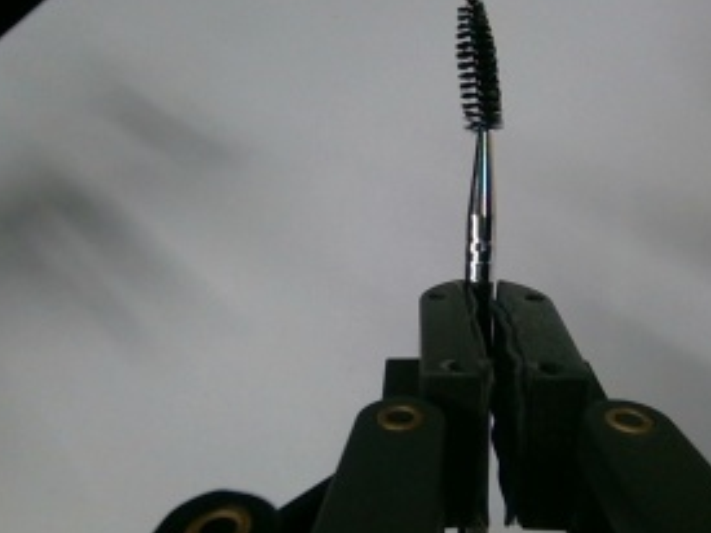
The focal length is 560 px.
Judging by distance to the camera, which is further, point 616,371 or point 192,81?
point 192,81

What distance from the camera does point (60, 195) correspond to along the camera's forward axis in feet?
1.123

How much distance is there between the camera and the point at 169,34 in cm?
38.5

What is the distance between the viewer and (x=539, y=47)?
246 millimetres

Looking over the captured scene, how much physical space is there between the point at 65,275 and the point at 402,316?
19.0cm

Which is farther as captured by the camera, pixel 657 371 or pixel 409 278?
pixel 409 278

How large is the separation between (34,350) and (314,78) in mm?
191

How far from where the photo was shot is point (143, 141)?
0.336 m

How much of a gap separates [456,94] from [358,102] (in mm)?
51

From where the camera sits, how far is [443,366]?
76 mm

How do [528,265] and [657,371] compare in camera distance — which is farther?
[528,265]

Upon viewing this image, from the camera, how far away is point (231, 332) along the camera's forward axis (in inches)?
9.41

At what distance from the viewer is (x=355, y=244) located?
235mm

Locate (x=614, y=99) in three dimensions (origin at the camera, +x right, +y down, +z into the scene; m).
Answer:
(0.103, -0.067, 0.216)

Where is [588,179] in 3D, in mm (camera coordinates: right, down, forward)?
(87, -33, 203)

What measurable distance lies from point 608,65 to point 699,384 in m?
0.139

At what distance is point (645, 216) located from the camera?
7.33 inches
